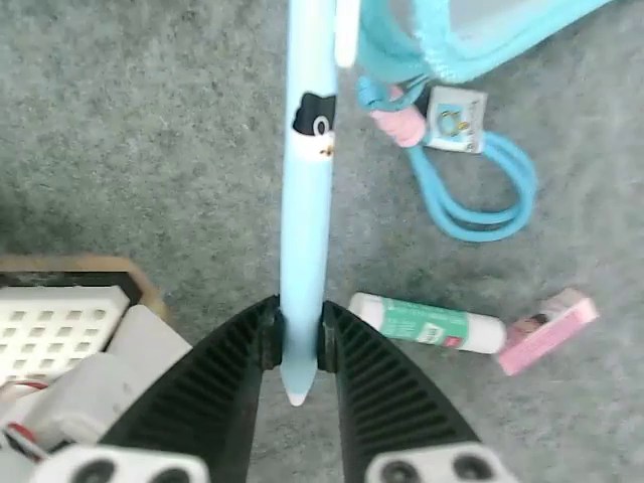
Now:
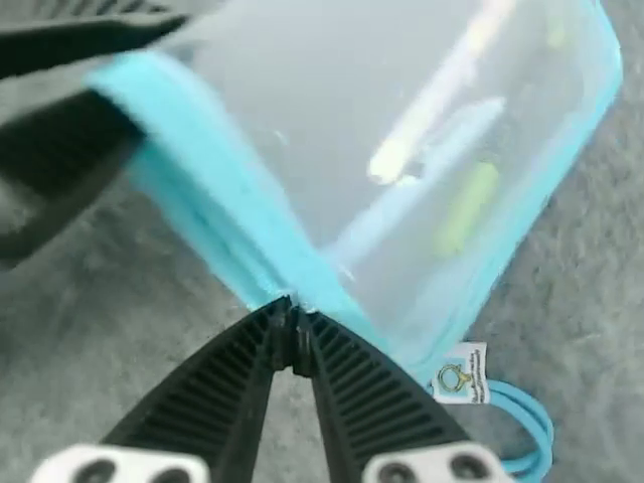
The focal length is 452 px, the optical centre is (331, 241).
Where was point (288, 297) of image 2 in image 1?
moved
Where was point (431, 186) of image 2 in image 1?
out of view
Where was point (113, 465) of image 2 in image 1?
on the gripper
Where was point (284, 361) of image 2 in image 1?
on the gripper
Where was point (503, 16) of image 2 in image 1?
out of view
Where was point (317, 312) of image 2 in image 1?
moved
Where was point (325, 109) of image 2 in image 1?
out of view
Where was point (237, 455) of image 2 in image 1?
on the gripper
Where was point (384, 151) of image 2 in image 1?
out of view
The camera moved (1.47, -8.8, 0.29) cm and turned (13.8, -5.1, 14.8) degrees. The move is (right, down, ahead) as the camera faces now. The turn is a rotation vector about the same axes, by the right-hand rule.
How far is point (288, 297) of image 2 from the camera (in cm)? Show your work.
Same point in image 1: it moved, so can't triangulate
Depth ~ 12.1 cm
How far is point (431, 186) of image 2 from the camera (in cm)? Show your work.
Same point in image 1: out of view, so can't triangulate
Depth ~ 18.8 cm
